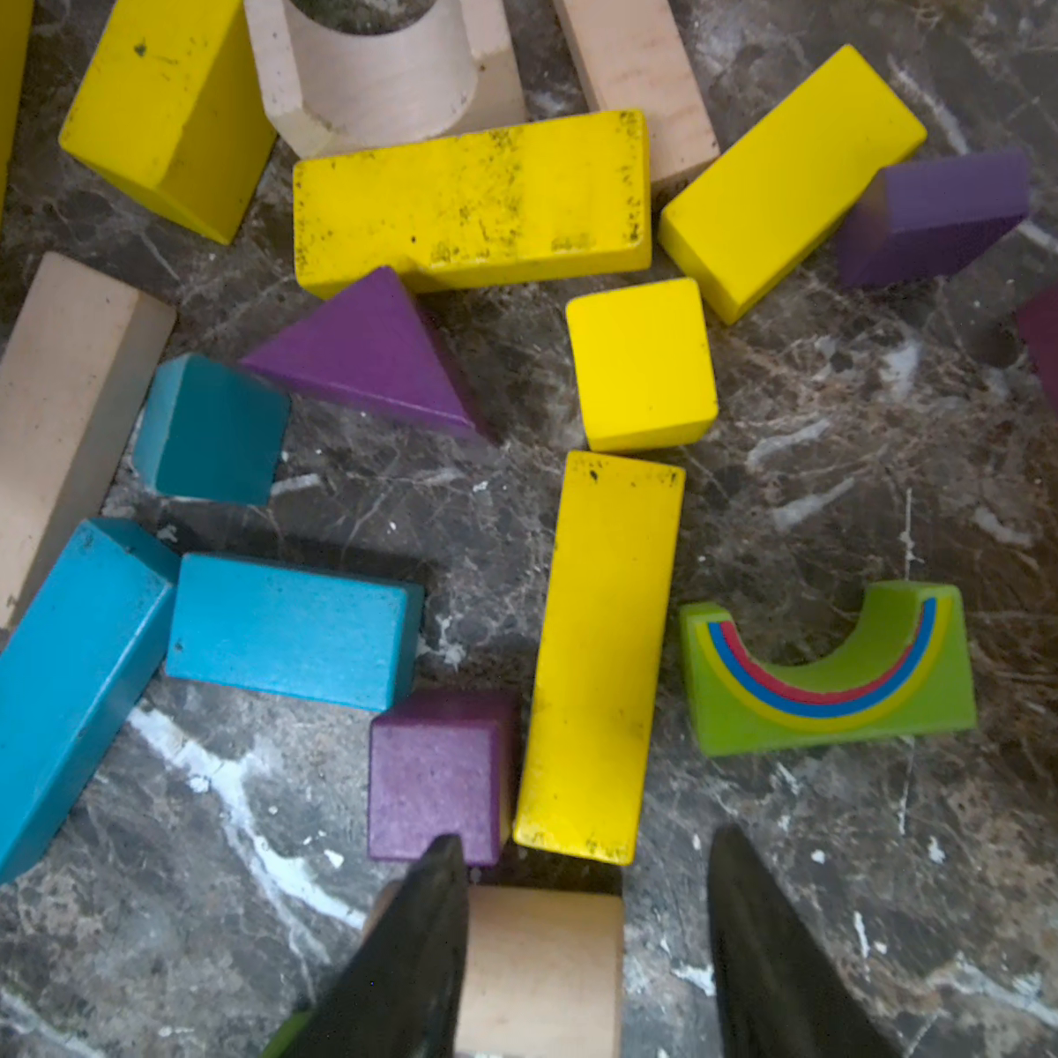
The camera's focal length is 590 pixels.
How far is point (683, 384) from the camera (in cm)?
13.0
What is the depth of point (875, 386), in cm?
15.7
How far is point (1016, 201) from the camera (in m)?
0.128
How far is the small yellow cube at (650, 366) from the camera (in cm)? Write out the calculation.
Actual size ≈ 3.0 cm
Edge pixels: (577, 379), (711, 356)
Size in the image = sqrt((711 - 577)^2 + (379 - 356)^2) = 136 px
Distance from the camera = focal length * actual size / size in the image = 590 * 3.0 / 136 = 13.0 cm
